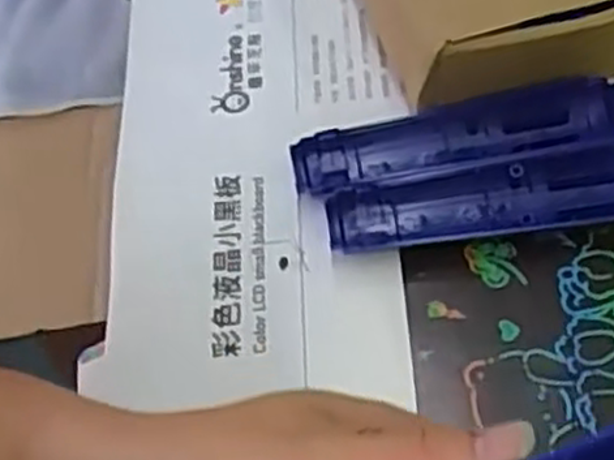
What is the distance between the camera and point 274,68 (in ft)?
1.577

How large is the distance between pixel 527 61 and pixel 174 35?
0.603 feet

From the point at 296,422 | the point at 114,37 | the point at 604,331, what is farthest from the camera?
the point at 114,37

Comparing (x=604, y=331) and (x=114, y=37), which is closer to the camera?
(x=604, y=331)

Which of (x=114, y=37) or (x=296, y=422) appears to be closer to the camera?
(x=296, y=422)

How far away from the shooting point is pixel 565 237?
404mm

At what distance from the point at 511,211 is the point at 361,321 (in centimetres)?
8.3

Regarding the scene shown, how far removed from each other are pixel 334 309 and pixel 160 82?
0.152 meters

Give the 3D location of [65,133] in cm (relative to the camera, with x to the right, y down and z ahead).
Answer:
(-15.7, -6.3, 64.1)

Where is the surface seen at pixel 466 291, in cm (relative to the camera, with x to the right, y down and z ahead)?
(6.9, 2.6, 40.3)

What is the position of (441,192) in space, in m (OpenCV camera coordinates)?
(0.060, -0.017, 0.415)

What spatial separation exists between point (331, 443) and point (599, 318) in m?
0.186

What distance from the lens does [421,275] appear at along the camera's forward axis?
16.02 inches

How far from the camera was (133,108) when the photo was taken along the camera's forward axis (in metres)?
0.484

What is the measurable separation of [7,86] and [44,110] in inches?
1.73

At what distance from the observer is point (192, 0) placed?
50.1 centimetres

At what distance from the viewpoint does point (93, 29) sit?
0.701 metres

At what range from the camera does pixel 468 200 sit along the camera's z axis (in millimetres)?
415

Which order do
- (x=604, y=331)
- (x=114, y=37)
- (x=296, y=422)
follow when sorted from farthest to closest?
(x=114, y=37)
(x=604, y=331)
(x=296, y=422)

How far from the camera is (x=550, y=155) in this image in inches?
16.07

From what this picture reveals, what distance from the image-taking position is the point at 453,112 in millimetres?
427

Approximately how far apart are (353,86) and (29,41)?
333 millimetres
